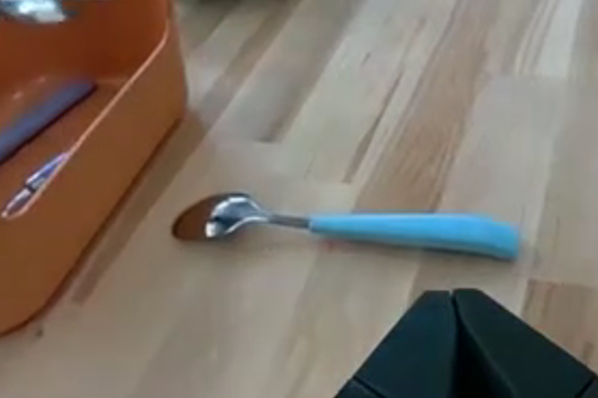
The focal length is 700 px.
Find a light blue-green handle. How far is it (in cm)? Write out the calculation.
Pixel: (472, 235)
Opposite edges: (313, 215), (520, 241)
Size in pixels = √((520 - 313)² + (241 - 215)²) = 209 px
Actual size ≈ 8.9 cm
Depth = focal length × actual size / size in pixels = 700 × 8.9 / 209 = 29.8 cm
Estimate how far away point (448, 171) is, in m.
0.324
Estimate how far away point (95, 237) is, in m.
0.318
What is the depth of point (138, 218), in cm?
32.5
